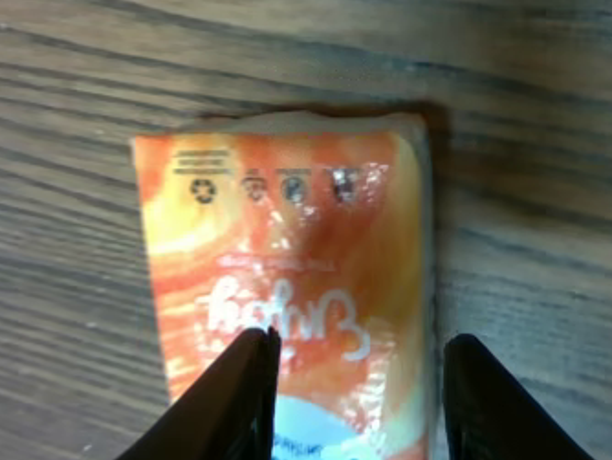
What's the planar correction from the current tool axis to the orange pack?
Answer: left by 1.4cm / up by 1.9cm
